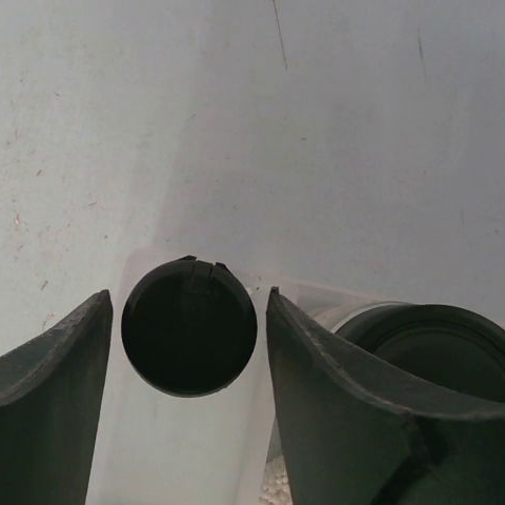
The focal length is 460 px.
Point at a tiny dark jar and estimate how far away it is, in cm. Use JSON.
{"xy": [189, 334], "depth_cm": 13.3}
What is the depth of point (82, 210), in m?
0.251
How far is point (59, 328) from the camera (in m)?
0.109
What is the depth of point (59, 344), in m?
0.099
